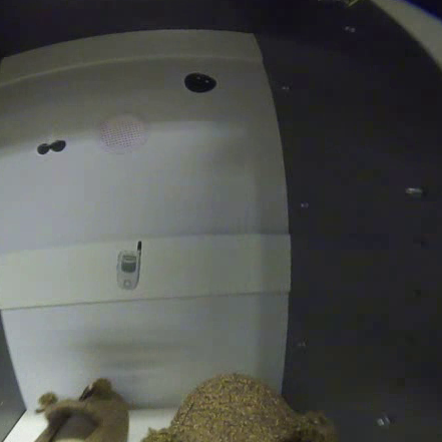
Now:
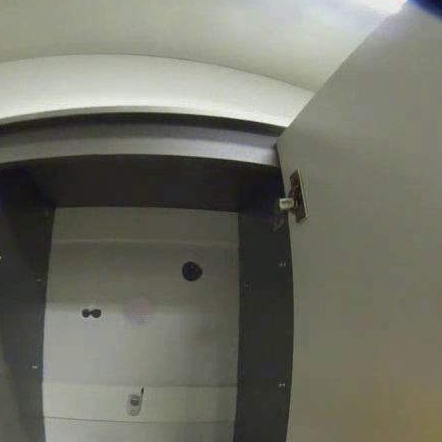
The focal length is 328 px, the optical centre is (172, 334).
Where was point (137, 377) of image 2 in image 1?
[129, 227]
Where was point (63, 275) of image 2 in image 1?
[10, 112]
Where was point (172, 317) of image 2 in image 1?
[175, 135]
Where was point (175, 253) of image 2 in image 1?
[173, 66]
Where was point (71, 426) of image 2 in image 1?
[38, 319]
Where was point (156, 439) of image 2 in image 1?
[169, 326]
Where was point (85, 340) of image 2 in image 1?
[45, 184]
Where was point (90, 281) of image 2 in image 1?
[48, 110]
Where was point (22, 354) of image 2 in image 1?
out of view
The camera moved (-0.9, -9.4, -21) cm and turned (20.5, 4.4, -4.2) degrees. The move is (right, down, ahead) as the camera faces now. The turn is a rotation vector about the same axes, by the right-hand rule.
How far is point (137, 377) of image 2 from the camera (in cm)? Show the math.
Match in image 1: (129, 227)
Lens distortion: too large to triangulate
Estimated depth ≈ 56.8 cm
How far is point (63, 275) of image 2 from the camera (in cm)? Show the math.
Match in image 1: (10, 112)
Lens distortion: too large to triangulate
Estimated depth ≈ 56.7 cm
